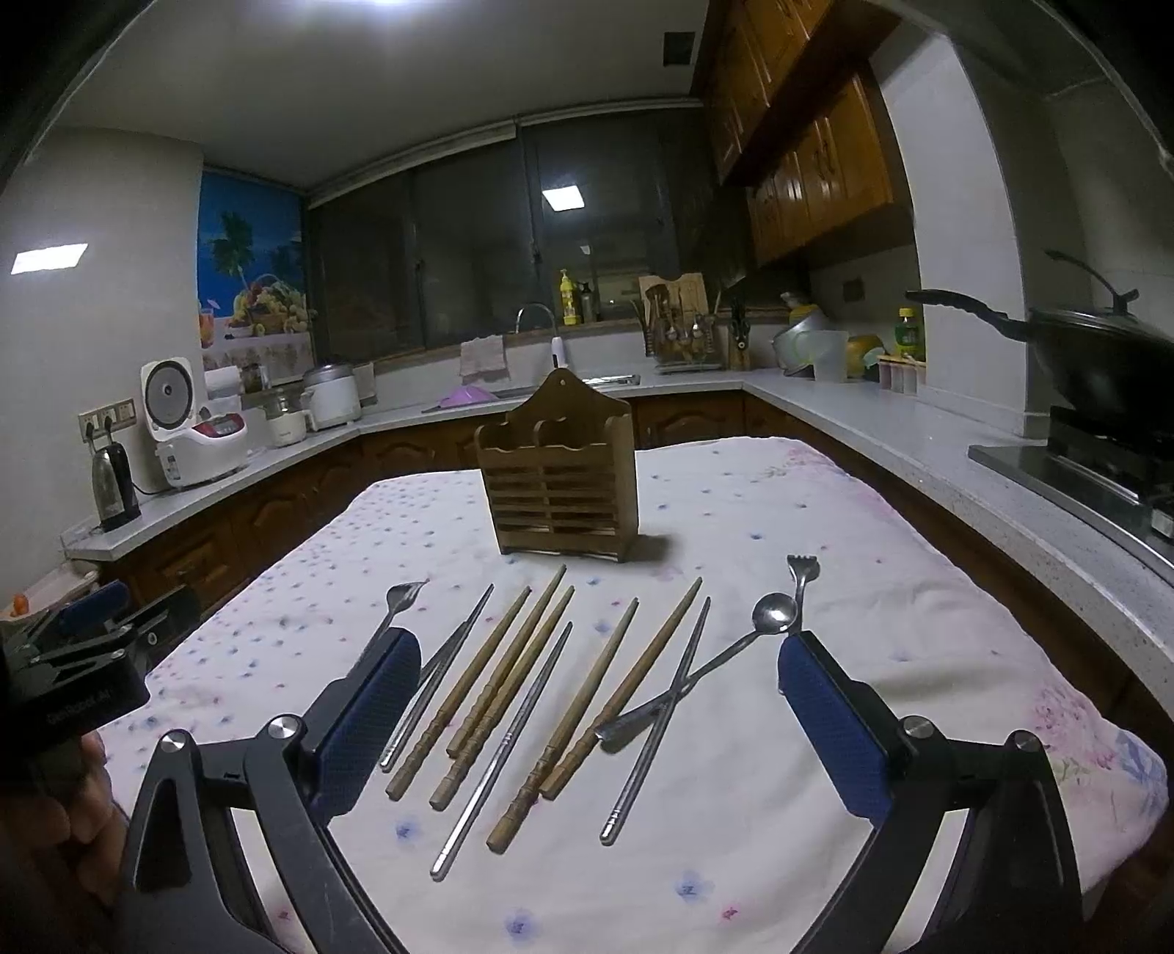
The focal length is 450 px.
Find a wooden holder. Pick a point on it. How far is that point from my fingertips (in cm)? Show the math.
Where the fingertips would meet: at (599, 629), depth ≈ 12.9 cm
Wooden holder: at (556, 465), depth ≈ 42.7 cm
Ahead = object depth - fingertip depth = 42.7 - 12.9 = 29.8 cm
Right of the fingertips ≈ -3.8 cm
Down from the fingertips ≈ -7.3 cm
Distance = √(ahead² + right² + down²) = √(29.8² + (-3.8)² + (-7.3)²) = 30.9 cm
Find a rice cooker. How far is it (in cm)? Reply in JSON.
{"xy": [332, 392], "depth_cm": 169.3}
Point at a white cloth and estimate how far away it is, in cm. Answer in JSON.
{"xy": [739, 839], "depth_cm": 15.8}
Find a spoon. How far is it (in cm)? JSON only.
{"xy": [776, 610], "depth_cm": 30.5}
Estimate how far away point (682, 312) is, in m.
1.690
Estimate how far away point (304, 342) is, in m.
2.037
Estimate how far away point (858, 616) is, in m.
0.293
